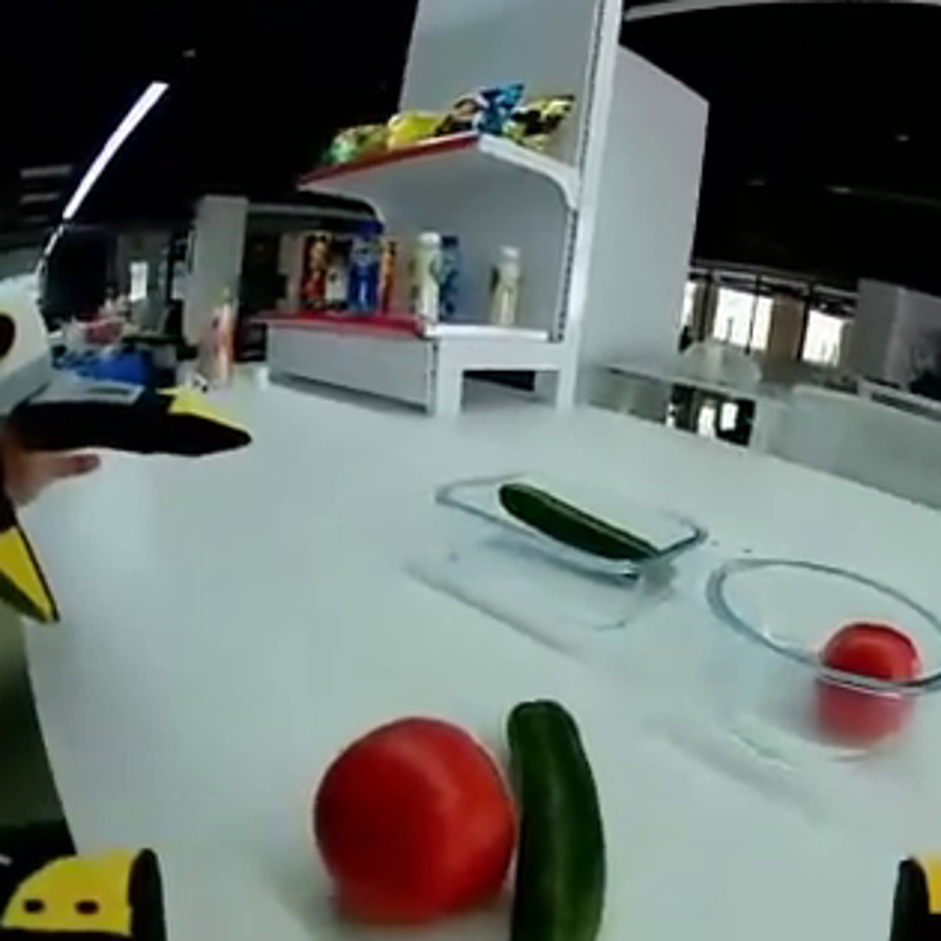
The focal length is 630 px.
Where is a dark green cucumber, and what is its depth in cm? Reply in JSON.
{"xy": [557, 518], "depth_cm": 53.3}
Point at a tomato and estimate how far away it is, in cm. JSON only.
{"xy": [410, 802], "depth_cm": 19.6}
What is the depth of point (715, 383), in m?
2.60
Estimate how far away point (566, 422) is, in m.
1.21
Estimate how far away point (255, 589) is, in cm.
44.7
